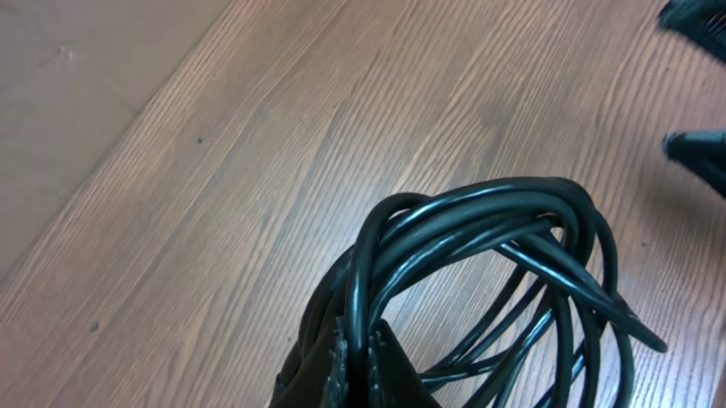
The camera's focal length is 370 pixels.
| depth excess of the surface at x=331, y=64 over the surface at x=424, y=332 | 12.3 centimeters |
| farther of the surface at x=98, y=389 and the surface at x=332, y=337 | The surface at x=98, y=389 |
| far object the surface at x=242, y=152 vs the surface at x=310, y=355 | The surface at x=242, y=152 |
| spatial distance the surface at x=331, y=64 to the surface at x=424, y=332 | 36.6 centimeters |
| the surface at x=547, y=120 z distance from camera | 44.2 centimeters |
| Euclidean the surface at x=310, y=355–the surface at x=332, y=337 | 0.8 centimeters |
